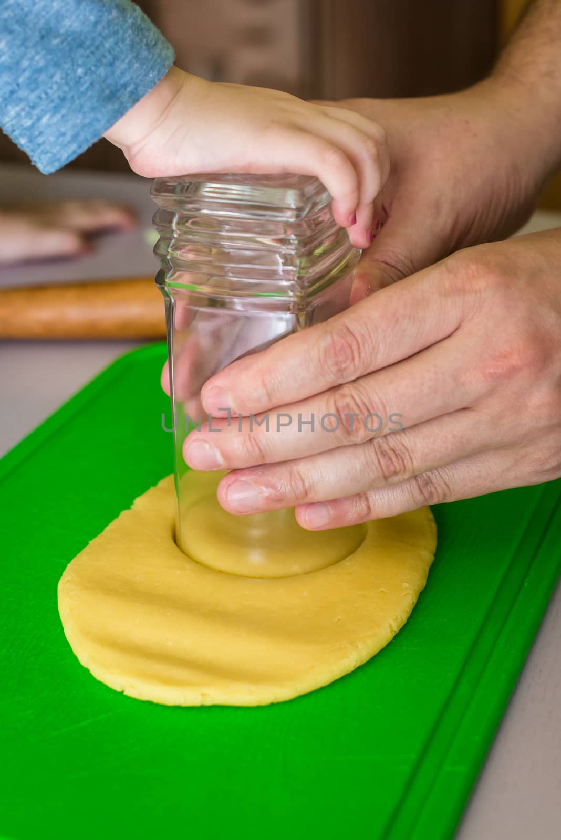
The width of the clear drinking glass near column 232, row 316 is 2.5 inches.
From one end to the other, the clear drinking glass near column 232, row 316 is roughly 5.5 inches.
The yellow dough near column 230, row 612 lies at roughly 20.2 inches from the camera.
